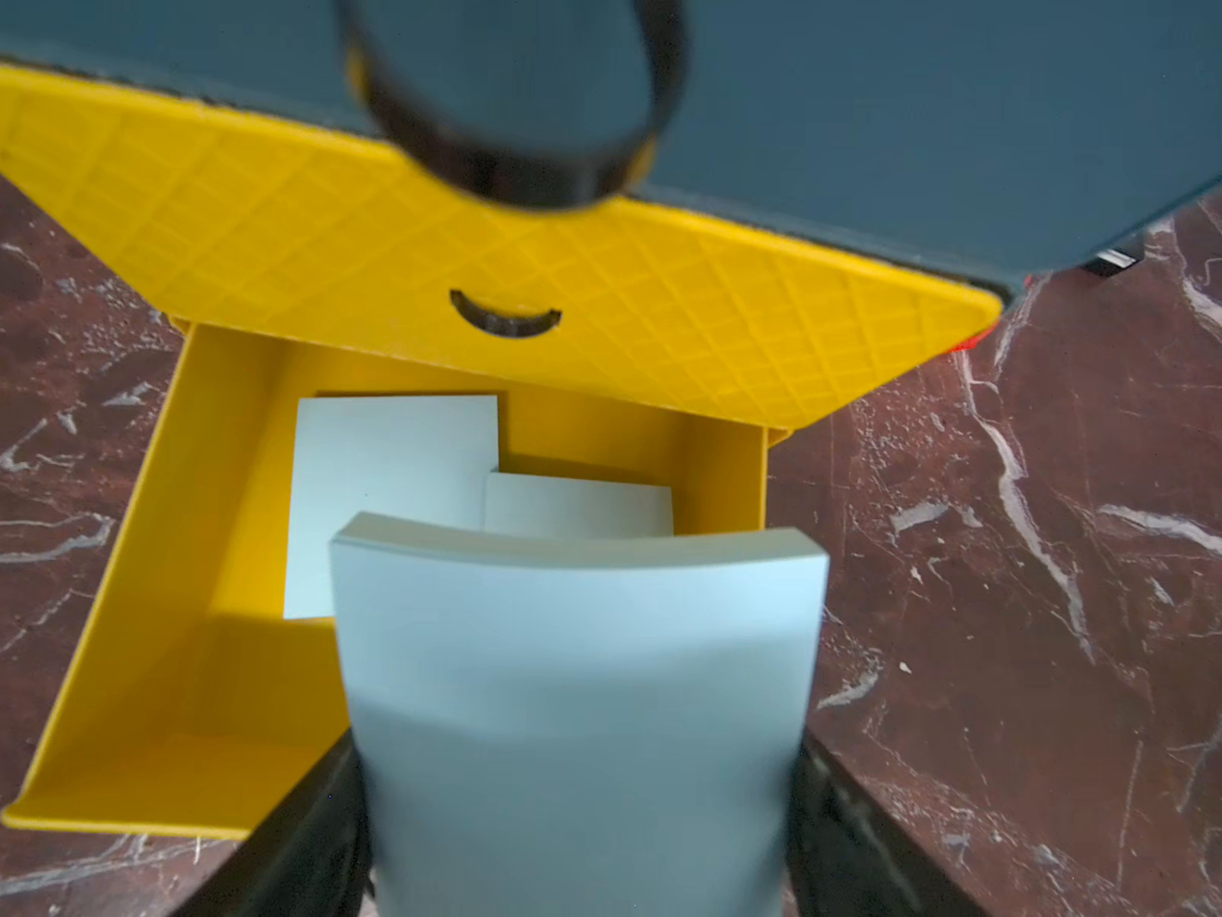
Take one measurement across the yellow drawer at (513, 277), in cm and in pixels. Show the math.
Real span ≈ 18.3 cm
Opposite edges: (0, 170), (919, 363)
Span in the image = √((919 − 0)² + (363 − 170)²) = 939 px
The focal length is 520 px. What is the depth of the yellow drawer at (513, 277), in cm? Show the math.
Depth = focal length × real span / span in the image = 520 × 18.3 / 939 = 10.1 cm
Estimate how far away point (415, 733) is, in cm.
7.9
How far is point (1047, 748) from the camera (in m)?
0.229
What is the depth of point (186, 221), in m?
0.101
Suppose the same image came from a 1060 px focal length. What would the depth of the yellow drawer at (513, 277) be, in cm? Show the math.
Depth = focal length × real span / span in the image = 1060 × 18.3 / 939 = 20.7 cm
